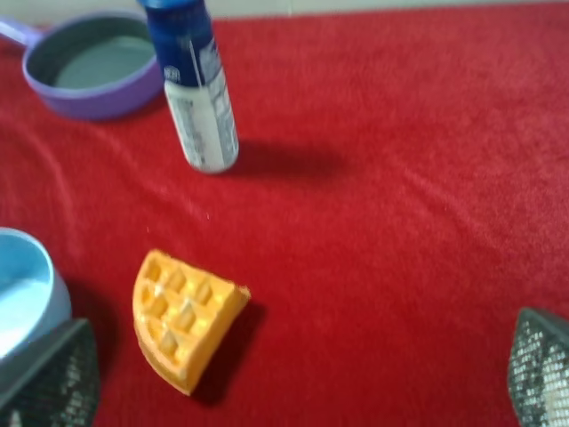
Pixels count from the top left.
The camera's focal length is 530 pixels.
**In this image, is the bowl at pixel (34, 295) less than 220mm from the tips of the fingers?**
No

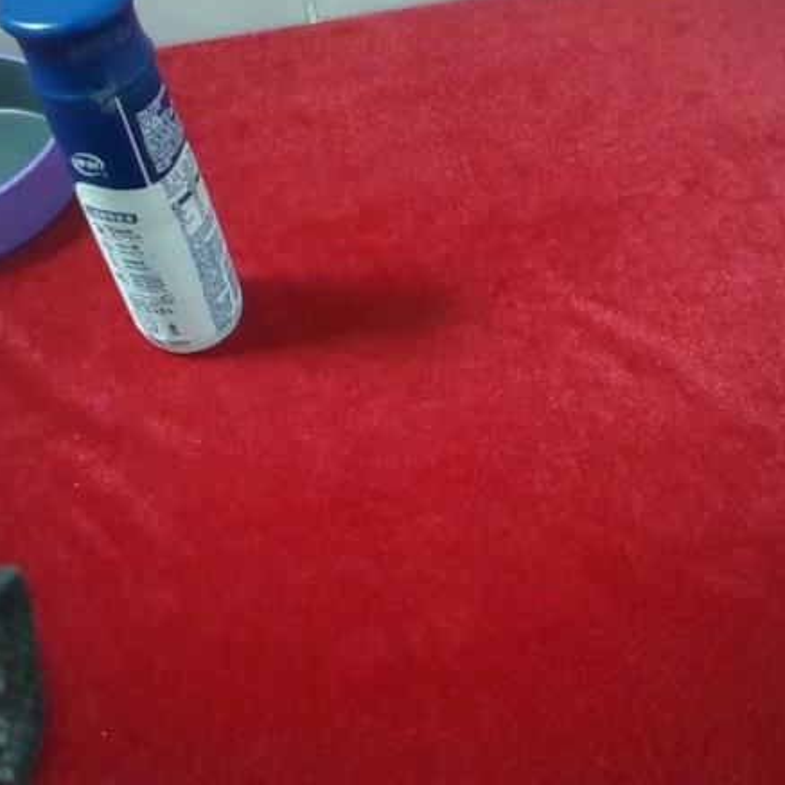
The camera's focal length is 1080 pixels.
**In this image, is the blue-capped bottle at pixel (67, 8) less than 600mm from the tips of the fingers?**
Yes

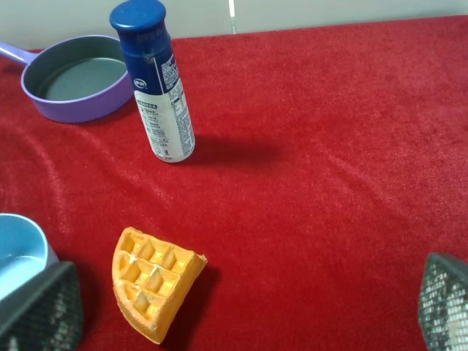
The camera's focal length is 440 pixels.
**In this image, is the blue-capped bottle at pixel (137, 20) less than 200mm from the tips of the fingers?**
No

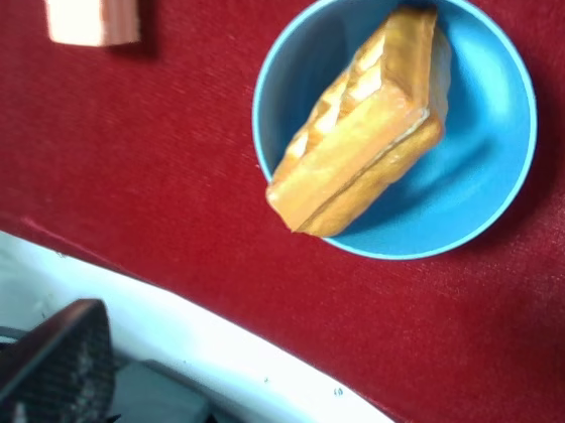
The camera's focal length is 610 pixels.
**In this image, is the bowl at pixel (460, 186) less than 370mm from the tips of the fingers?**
Yes

